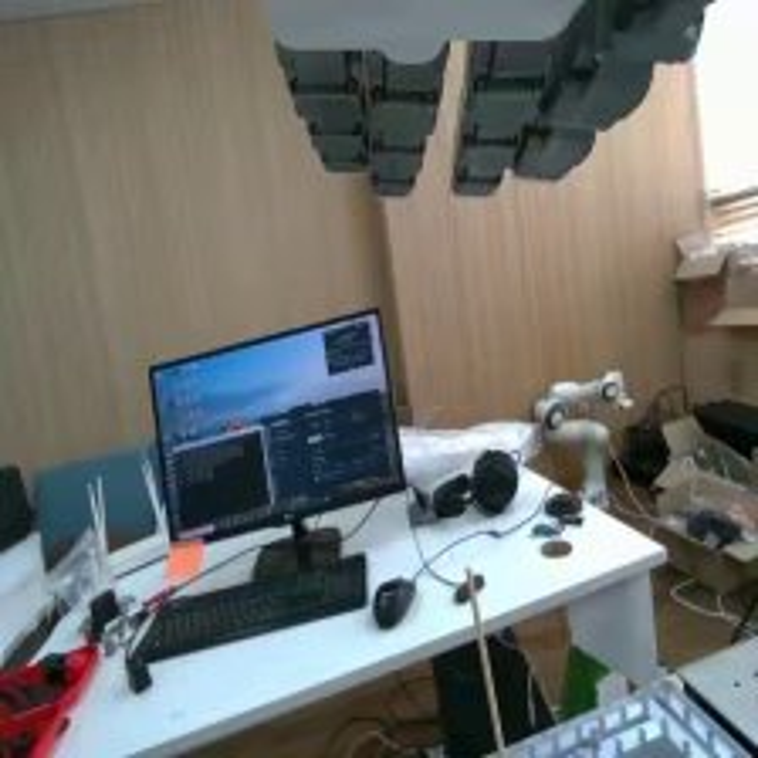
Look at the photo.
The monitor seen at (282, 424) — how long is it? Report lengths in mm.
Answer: 541 mm.
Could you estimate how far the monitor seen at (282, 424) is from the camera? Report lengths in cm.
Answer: 107.5 cm.
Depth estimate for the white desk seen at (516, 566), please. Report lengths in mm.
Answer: 873 mm.
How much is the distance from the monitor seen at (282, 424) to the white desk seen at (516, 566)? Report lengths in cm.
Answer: 55.7 cm.
